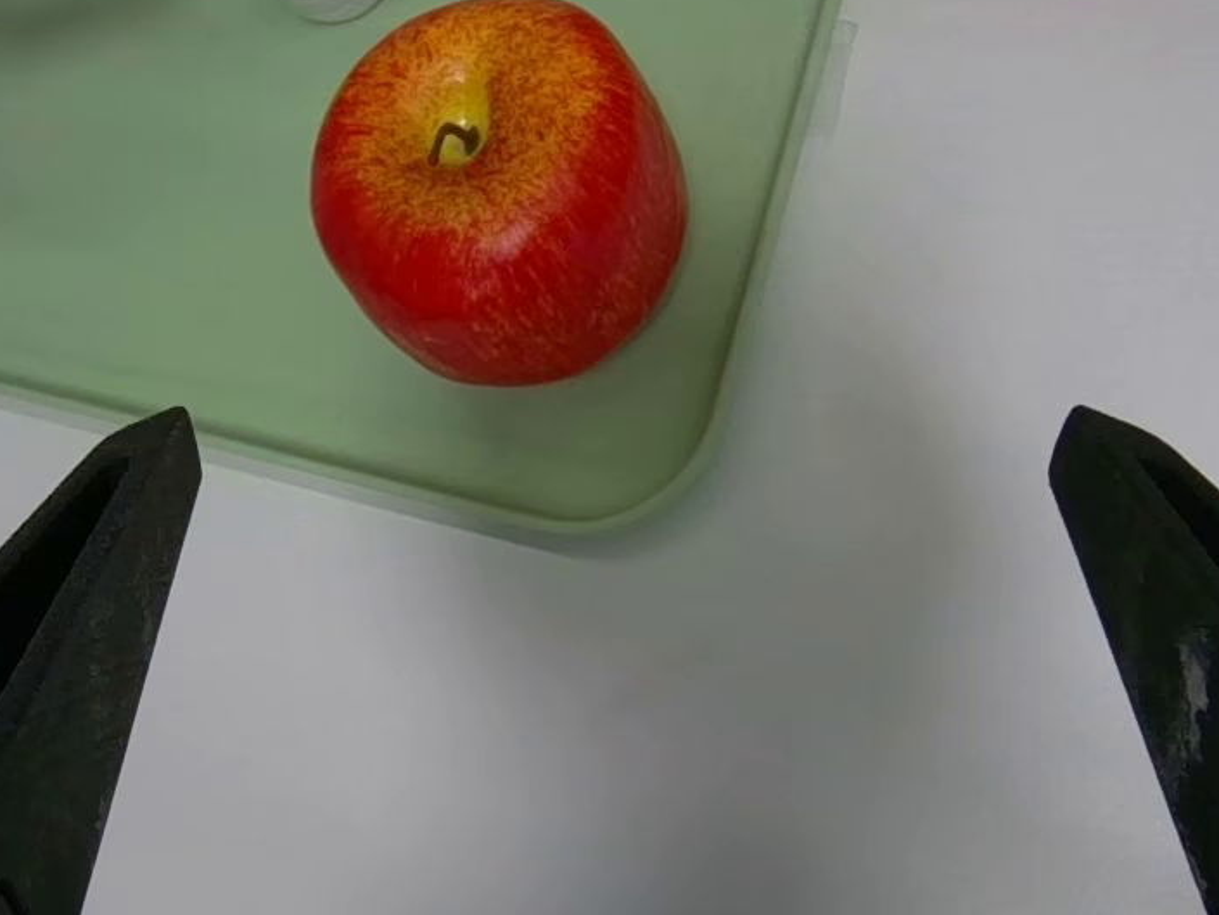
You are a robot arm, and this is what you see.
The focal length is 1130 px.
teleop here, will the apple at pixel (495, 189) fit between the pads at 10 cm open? Yes
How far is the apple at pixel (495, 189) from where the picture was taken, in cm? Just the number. 21.0
